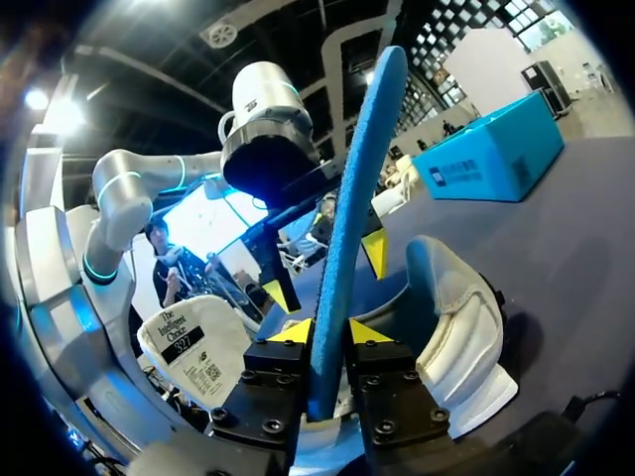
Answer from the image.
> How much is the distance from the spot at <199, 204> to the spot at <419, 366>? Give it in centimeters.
205.7 cm
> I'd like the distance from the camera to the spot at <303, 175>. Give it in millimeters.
187 mm
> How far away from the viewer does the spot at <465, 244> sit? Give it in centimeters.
27.6 cm
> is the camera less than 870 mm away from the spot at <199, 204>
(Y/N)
N
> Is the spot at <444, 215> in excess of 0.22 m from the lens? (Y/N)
Y
